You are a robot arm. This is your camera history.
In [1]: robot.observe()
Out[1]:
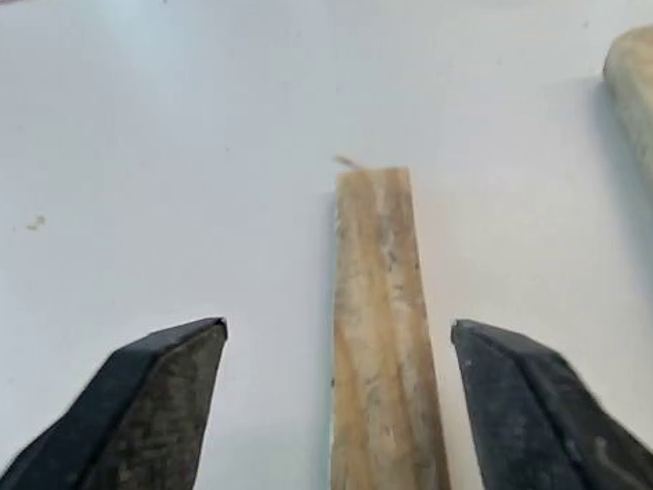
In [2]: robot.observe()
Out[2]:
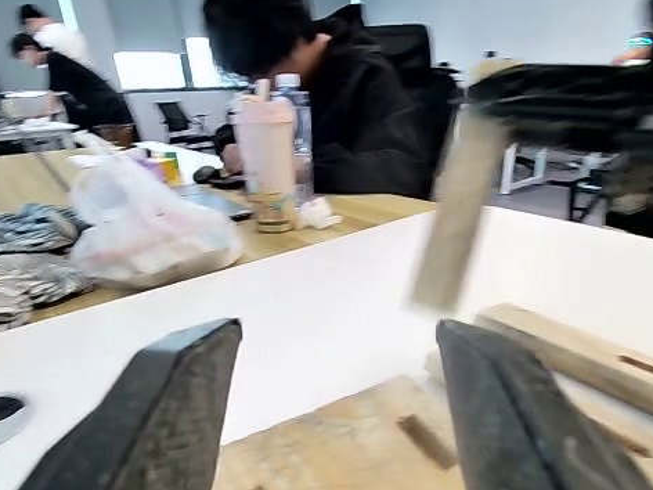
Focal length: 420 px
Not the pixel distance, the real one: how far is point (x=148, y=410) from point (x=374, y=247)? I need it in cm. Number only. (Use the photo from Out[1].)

8.0

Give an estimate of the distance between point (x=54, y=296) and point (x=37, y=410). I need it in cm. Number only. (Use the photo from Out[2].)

20.4

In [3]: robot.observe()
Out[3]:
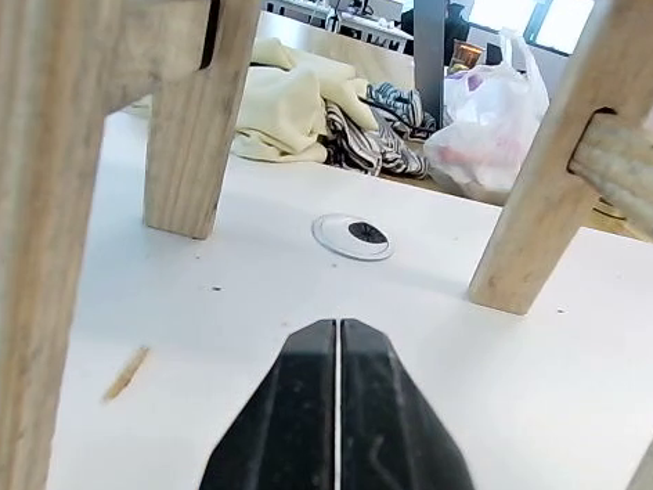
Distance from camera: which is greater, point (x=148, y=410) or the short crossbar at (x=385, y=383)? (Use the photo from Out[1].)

short crossbar at (x=385, y=383)

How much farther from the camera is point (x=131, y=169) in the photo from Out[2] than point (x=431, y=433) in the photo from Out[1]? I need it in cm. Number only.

40.5

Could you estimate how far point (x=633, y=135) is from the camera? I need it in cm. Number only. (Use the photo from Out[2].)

17.2

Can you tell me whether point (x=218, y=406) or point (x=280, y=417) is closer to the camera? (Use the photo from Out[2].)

point (x=218, y=406)

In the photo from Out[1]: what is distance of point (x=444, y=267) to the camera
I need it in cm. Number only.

12.8

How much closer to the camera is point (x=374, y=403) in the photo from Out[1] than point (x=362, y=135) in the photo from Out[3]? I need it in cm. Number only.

35.3

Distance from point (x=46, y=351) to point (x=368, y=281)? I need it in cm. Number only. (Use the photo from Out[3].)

18.4

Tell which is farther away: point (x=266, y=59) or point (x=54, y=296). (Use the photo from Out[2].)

point (x=266, y=59)

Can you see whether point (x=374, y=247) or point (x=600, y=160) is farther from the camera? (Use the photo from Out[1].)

point (x=600, y=160)

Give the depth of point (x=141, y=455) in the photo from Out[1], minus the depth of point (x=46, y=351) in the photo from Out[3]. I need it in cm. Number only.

-2.7

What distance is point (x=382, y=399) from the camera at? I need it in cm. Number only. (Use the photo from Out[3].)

6.3

